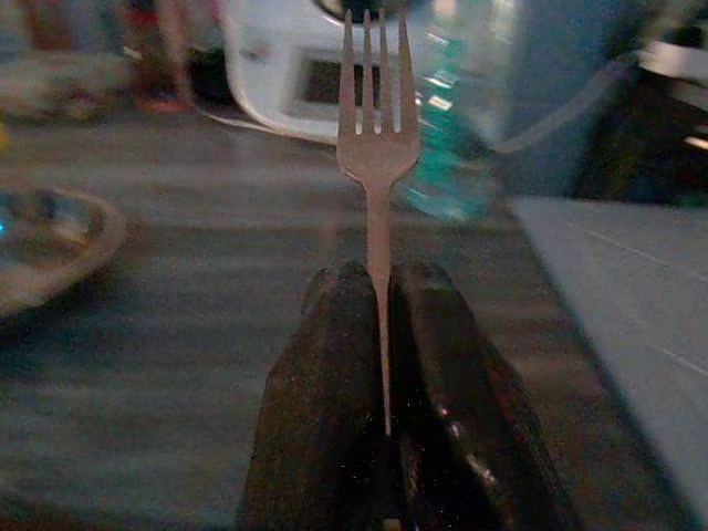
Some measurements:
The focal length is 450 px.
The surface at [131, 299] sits 245 mm from the camera.
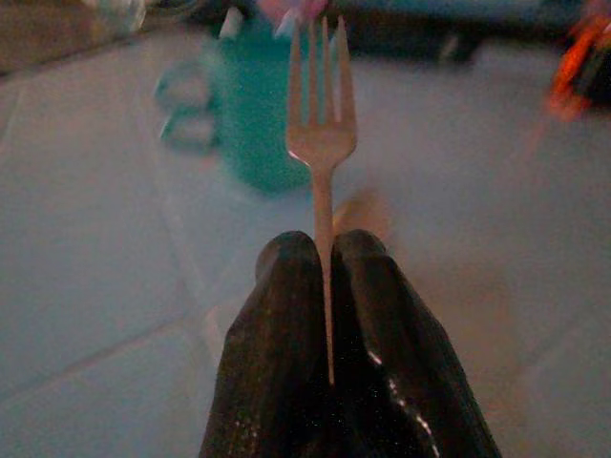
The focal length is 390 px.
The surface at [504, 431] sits 130 mm from the camera.
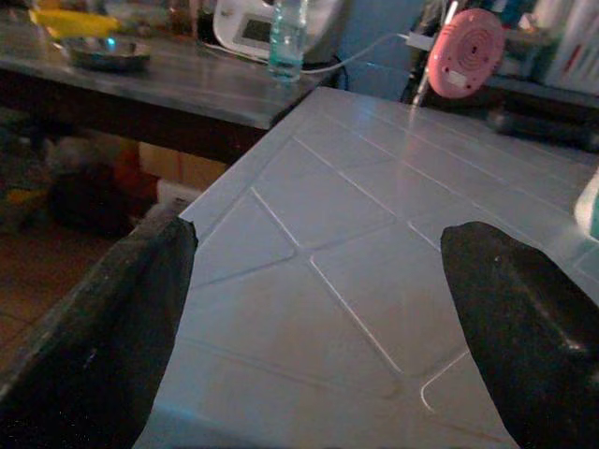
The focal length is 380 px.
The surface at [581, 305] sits 63 mm from the camera.
